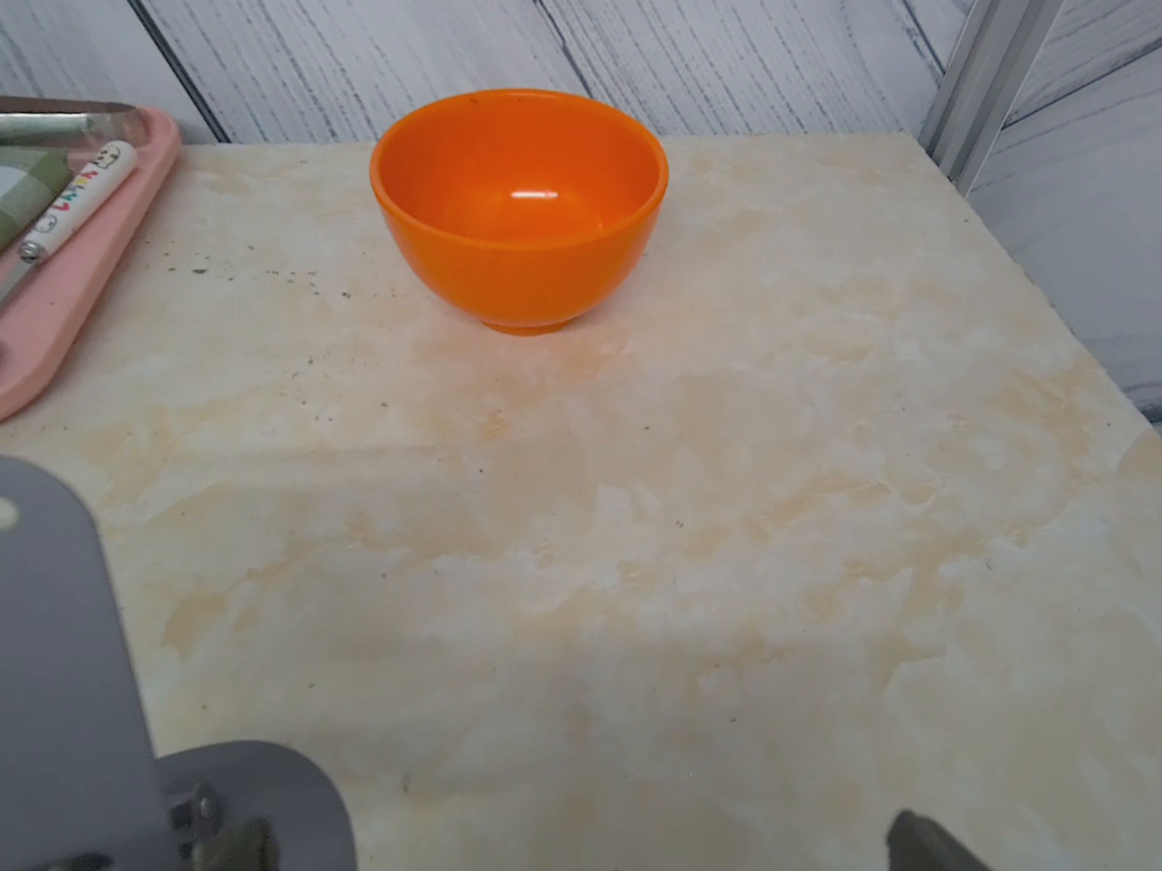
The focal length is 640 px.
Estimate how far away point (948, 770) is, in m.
0.174
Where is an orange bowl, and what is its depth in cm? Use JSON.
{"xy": [519, 204], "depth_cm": 27.5}
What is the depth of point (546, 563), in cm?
20.2
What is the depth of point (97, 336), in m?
0.247
